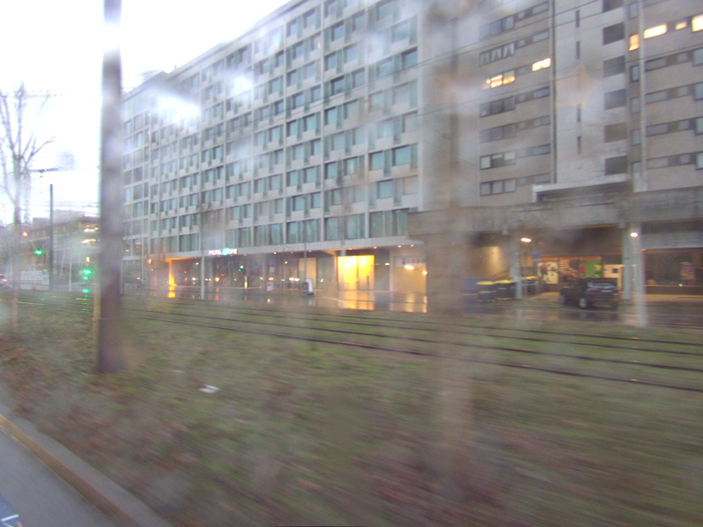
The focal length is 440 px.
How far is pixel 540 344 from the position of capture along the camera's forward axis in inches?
346

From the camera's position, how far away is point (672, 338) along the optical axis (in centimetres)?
993

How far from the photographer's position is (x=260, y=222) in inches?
2055

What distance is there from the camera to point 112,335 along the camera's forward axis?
10032 millimetres

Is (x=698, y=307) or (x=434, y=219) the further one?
(x=434, y=219)

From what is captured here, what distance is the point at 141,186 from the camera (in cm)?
7518

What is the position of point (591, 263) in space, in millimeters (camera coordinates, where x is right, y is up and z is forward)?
(18978, 1, 36272)

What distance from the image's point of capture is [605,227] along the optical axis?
35711 mm

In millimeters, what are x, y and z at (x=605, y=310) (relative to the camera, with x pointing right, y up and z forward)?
(13272, -2413, 23987)

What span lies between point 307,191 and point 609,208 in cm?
2843

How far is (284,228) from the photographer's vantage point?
4944 centimetres

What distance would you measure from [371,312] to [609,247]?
86.8ft

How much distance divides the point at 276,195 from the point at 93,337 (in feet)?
138

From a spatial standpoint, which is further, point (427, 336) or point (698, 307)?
point (698, 307)

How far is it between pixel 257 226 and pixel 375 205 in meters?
17.3

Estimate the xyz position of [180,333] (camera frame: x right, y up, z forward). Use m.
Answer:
(-4.12, -1.65, 10.28)

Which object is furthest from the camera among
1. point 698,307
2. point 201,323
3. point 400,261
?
point 400,261

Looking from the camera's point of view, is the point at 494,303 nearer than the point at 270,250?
Yes

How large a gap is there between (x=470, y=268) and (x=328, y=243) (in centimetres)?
1466

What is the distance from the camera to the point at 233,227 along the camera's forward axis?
55.4 metres

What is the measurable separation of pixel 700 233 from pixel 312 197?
32318 millimetres

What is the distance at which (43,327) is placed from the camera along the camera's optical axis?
11.6 m

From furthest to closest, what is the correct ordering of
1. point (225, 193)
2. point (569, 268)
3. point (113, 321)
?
point (225, 193), point (569, 268), point (113, 321)
